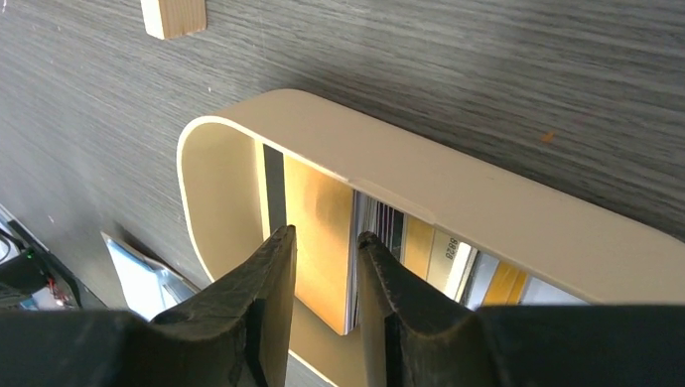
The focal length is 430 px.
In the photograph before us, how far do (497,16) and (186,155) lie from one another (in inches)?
4.57

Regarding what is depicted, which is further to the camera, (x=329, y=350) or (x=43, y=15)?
(x=43, y=15)

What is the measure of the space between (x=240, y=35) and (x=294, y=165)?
0.062 metres

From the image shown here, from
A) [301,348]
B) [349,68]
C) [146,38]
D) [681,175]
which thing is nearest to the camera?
[681,175]

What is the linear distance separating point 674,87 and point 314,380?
9.89 inches

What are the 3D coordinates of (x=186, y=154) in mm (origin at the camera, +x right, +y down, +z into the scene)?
(-59, -15, 161)

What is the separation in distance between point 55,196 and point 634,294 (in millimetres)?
533

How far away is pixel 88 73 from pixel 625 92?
0.983ft

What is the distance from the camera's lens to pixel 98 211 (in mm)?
393

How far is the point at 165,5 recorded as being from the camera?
16.6 cm

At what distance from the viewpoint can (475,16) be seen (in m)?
0.118

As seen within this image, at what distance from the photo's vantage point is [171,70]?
0.219 m

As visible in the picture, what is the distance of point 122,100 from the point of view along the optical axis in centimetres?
26.7

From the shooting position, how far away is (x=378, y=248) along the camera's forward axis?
0.122 meters

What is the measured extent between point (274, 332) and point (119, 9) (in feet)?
0.681

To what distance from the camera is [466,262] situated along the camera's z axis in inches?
5.69

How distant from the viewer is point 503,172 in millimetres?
128

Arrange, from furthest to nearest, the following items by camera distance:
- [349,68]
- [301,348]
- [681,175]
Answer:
1. [301,348]
2. [349,68]
3. [681,175]

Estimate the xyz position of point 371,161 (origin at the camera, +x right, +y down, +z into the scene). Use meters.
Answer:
(0.008, -0.009, 0.126)

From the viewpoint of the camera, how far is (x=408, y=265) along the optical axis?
0.161 m

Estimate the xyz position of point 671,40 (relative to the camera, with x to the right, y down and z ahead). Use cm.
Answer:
(7.3, -3.4, 9.6)

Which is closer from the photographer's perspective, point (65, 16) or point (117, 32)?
point (117, 32)
